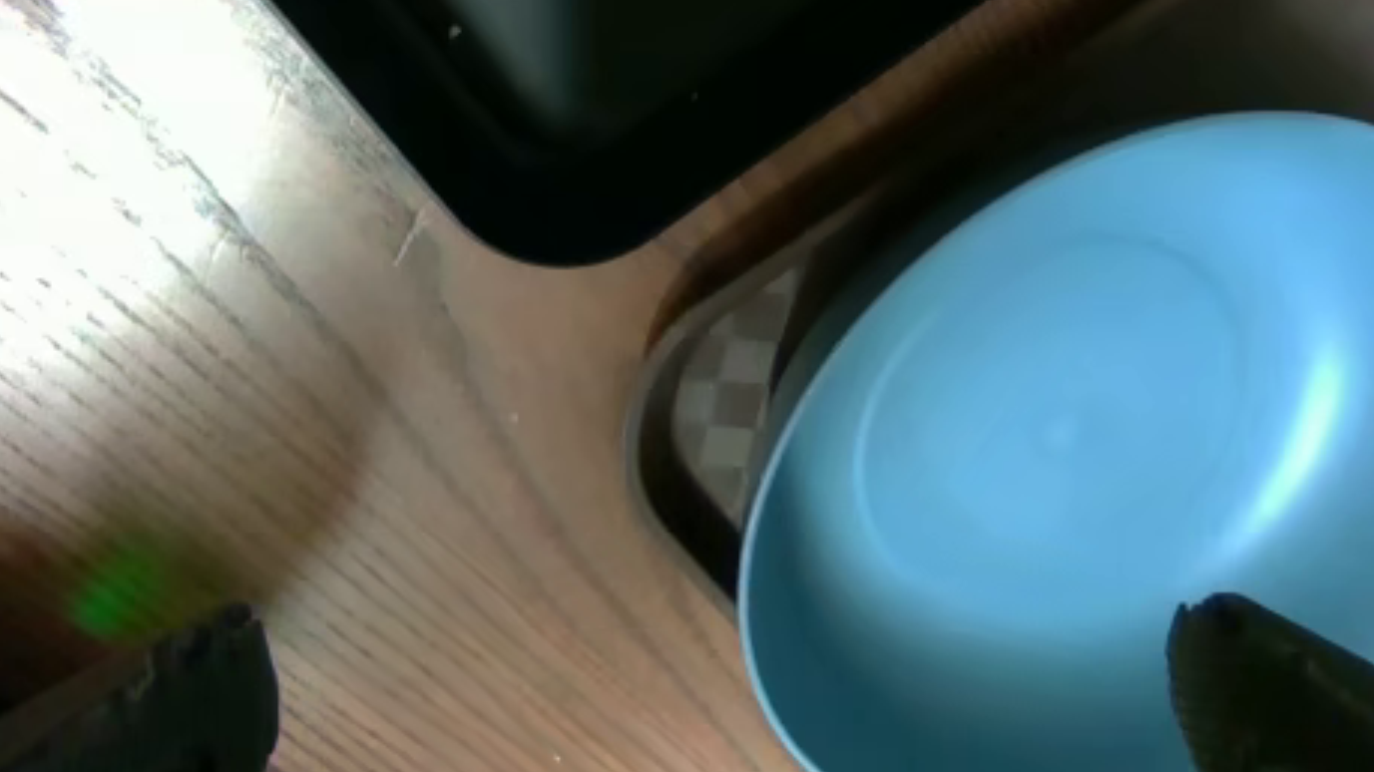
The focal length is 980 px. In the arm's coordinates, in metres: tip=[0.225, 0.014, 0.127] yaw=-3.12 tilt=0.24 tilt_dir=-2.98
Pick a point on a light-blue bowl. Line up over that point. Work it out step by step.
Light-blue bowl: at (1165, 399)
Spot straight below the gripper: (591, 276)
Gap right in the image ≈ 0.161 m
Gap up in the image ≈ -0.063 m
Image right, in the arm's axes = (cos(yaw), sin(yaw)) = (cos(-3.12), sin(-3.12)) = (-1.000, -0.022)
Image up, in the arm's axes = (-sin(yaw), cos(yaw)) = (0.022, -1.000)
Move = gap right * image right + gap up * image up = 0.161 * (-1.000, -0.022) + (-0.063) * (0.022, -1.000) = (-0.162, 0.059) m
Goal = tip + move = (0.225, 0.014) + (-0.162, 0.059) = (0.063, 0.073) m
Length of the move = sqrt((-0.162)^2 + 0.059^2) = 0.172 m
Lined up before the move (within 0.02 m)? 0.172 >= 0.02, so no
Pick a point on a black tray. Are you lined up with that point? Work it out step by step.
Black tray: at (579, 109)
Spot straight below the gripper: (591, 276)
Gap right in the image ≈ 0.002 m
Gap up in the image ≈ 0.023 m
Image right, in the arm's axes = (cos(yaw), sin(yaw)) = (cos(-3.12), sin(-3.12)) = (-1.000, -0.022)
Image up, in the arm's axes = (-sin(yaw), cos(yaw)) = (0.022, -1.000)
Move = gap right * image right + gap up * image up = 0.002 * (-1.000, -0.022) + 0.023 * (0.022, -1.000) = (-0.001, -0.023) m
Goal = tip + move = (0.225, 0.014) + (-0.001, -0.023) = (0.224, -0.009) m
Length of the move = sqrt((-0.001)^2 + (-0.023)^2) = 0.023 m
Lined up (within 0.02 m)? 0.023 >= 0.02, so no
